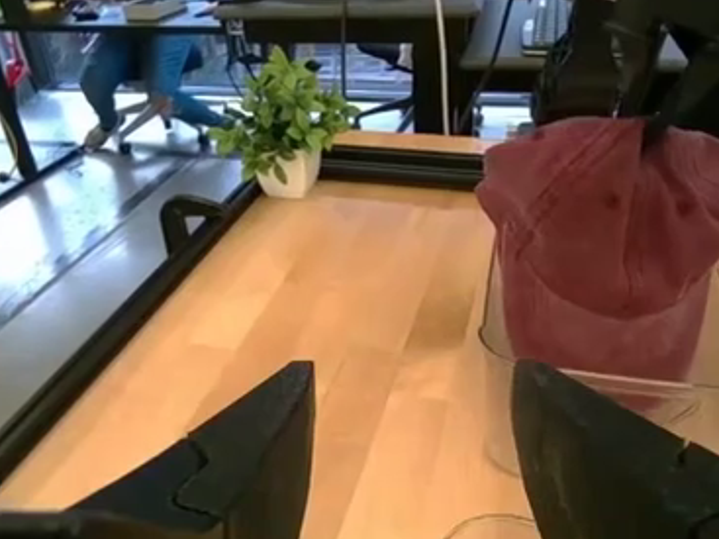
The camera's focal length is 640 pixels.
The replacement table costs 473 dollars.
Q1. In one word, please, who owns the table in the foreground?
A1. Unknown

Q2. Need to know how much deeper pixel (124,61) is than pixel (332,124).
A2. around 2109 millimeters

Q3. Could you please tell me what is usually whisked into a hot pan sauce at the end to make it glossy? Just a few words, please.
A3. Cold butter

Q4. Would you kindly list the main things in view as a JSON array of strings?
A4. ["hat", "clear stand", "potted plant", "table", "gripper fingers", "keyboard", "desks"]

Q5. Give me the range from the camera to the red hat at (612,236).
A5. around 395 millimeters

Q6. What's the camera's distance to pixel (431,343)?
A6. around 561 millimeters

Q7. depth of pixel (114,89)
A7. around 2952 millimeters

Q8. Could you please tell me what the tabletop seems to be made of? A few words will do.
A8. Light-coloured wood

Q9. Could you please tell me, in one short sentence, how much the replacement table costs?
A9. The replacement table costs 473 dollars.

